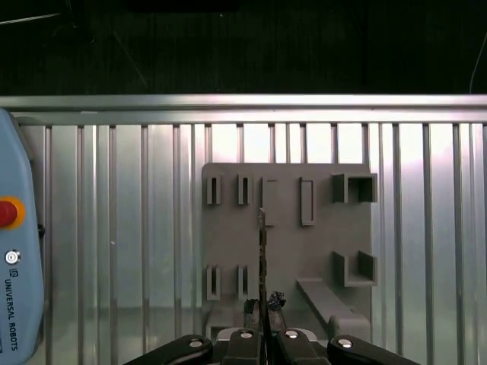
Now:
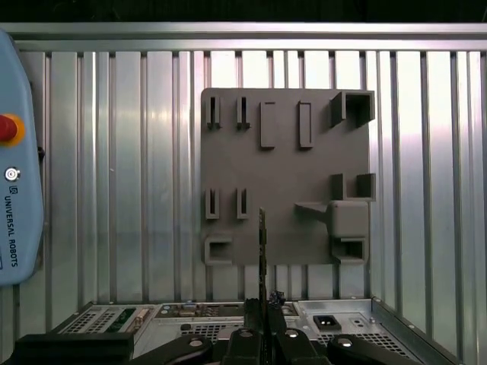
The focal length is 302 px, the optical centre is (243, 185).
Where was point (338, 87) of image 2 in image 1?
[340, 160]
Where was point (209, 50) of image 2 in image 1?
[210, 123]
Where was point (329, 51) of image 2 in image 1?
[332, 123]
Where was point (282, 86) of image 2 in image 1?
[284, 159]
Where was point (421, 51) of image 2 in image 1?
[423, 123]
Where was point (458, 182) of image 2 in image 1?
[460, 254]
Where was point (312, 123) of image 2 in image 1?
[314, 200]
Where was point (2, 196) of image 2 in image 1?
[2, 280]
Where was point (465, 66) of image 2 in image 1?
[467, 138]
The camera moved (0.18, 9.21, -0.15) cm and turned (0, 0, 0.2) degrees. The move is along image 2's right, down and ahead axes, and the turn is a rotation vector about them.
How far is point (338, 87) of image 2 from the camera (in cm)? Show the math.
In image 1: (340, 160)
Lens distortion: small
With the camera's turn undone = (340, 160) rotated by (0, 0, -0.2) degrees = (340, 160)
Shift in y = 160 − 87 = 73 px
Pixels from centre = 160 − 185 = -25 px
Depth = (focal length × move down − pixels from centre × move ahead) / shift = (302 × 9.21 − (-25) × (-0.15)) / 73 = (2781.42 − 3.75) / 73 = 2777.67 / 73 = 38.1 cm
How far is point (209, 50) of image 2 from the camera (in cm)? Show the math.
In image 1: (210, 123)
Lens distortion: small
With the camera's turn undone = (210, 123) rotated by (0, 0, -0.2) degrees = (210, 123)
Shift in y = 123 − 50 = 73 px
Pixels from centre = 123 − 185 = -62 px
Depth = (focal length × move down − pixels from centre × move ahead) / shift = (302 × 9.21 − (-62) × (-0.15)) / 73 = (2781.42 − 9.3) / 73 = 2772.12 / 73 = 38.0 cm
